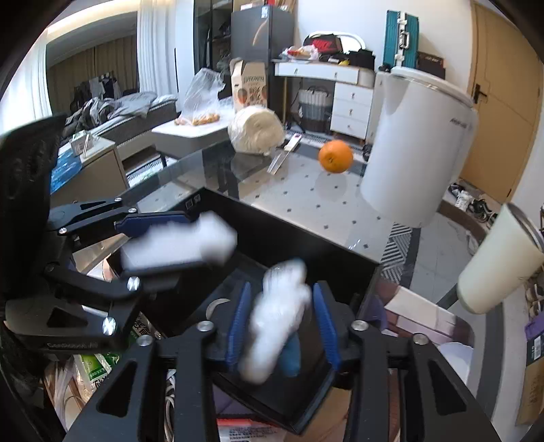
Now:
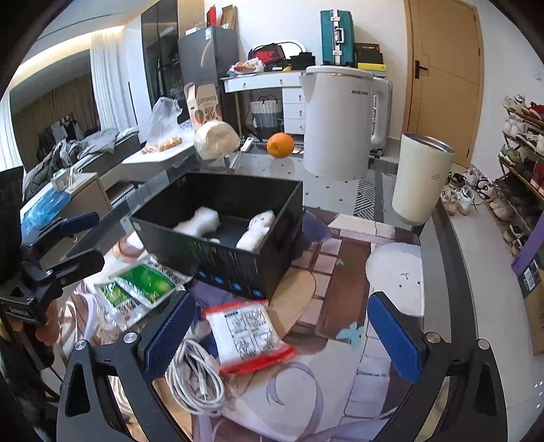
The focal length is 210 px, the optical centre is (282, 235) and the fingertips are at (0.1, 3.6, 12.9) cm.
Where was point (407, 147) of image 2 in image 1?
[505, 228]
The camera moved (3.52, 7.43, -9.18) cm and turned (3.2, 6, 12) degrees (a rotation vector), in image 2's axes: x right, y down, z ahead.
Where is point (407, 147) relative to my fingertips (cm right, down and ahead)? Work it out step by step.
Match in image 1: (505, 228)
Lens distortion: significant, but it mostly cancels in the depth
Without the rotation = (505, 228) rotated by (-3.2, -6, -12) degrees = (457, 200)
Parallax in y = 200 - 147 = 53 px
Pixels from centre = 200 - 235 = -35 px
Depth = (focal length * move down - pixels from centre * move ahead) / parallax = (210 * 7.43 - (-35) * (-9.18)) / 53 = (1560.3 - 321.3) / 53 = 1239 / 53 = 23.4 cm
Right of the camera ~ 17.4 cm
Down from the camera ~ -12.2 cm
Offset = (right, down, depth) - fingertips = (17.4, -12.2, 23.4) - (0.1, 3.6, 12.9) = (17.3, -15.8, 10.5) cm
Between the fingers? no
